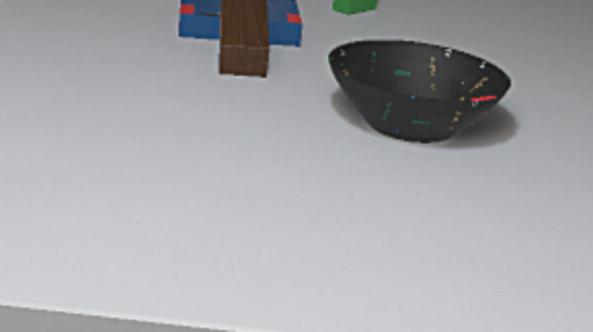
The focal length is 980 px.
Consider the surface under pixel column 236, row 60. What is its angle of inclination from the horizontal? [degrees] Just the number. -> 77
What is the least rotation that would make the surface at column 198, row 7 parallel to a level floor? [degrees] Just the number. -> 2
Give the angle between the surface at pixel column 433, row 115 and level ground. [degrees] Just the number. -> 55
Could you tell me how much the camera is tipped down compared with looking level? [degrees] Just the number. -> 24
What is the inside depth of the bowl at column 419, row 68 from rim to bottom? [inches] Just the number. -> 1.8
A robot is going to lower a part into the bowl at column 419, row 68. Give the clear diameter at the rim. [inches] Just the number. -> 5.5
